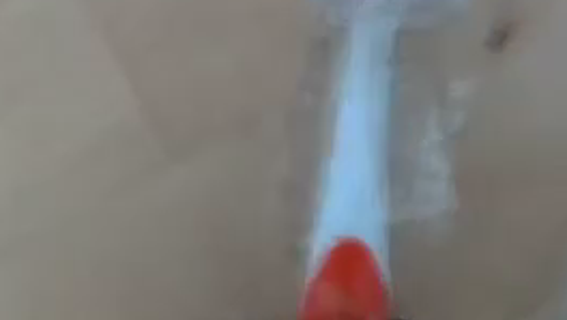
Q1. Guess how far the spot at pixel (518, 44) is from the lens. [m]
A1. 0.099

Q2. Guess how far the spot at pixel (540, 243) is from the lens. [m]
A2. 0.098

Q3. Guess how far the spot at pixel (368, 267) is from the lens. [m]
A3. 0.091

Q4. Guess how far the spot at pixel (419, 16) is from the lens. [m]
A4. 0.099

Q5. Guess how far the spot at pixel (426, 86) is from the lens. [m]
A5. 0.098

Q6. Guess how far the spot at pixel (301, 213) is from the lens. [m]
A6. 0.098

